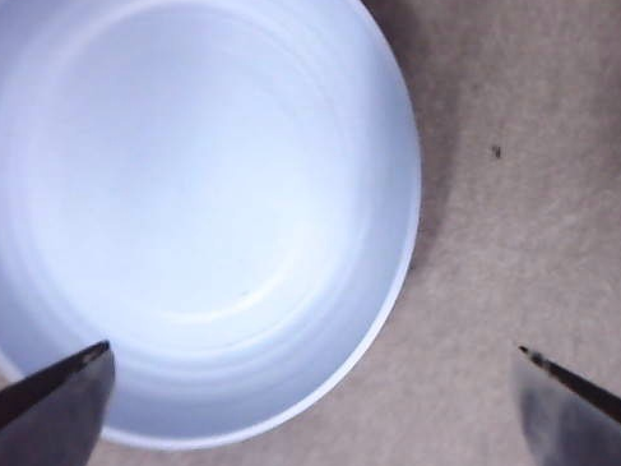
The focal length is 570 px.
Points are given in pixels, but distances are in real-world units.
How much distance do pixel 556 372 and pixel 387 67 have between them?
12.5 centimetres

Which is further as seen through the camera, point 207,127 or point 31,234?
point 31,234

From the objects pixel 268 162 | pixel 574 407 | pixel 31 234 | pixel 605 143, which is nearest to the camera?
pixel 574 407

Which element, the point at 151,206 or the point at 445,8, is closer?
the point at 445,8

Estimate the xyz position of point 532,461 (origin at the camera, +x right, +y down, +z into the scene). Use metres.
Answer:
(0.086, 0.088, 0.219)

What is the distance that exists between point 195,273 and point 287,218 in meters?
0.047

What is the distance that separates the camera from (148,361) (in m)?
0.255

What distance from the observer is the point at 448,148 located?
0.722 feet

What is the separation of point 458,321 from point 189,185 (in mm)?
124

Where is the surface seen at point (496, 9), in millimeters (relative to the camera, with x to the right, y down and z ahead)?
(68, -82, 212)

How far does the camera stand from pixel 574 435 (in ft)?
0.350

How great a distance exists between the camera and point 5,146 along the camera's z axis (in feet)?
0.863

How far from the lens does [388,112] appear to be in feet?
0.689

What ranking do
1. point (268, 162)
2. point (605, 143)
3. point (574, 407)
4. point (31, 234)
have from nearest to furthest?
point (574, 407) < point (605, 143) < point (268, 162) < point (31, 234)

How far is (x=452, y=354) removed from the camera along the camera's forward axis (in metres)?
0.225

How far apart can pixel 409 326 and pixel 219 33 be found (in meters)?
0.141

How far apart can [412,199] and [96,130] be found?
0.466 ft

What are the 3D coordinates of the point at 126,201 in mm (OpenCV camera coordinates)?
(-79, -14, 251)

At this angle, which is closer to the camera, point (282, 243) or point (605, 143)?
point (605, 143)

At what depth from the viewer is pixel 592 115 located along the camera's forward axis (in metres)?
0.207

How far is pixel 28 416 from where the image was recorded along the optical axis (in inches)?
3.74

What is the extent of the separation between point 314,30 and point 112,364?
0.495ft

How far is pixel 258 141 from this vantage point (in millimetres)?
236
